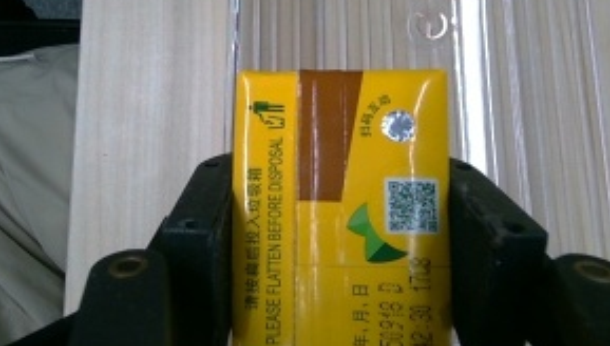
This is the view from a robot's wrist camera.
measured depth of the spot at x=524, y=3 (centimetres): 21.2
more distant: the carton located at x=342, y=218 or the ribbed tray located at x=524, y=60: ribbed tray
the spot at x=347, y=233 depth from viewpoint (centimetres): 6.9
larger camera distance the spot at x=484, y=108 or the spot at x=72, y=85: spot at x=72, y=85
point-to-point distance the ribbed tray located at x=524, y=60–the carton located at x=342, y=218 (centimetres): 17.7
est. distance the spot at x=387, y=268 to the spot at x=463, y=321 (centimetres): 1.7
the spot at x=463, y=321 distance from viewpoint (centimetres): 7.4
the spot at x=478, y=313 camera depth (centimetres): 7.1
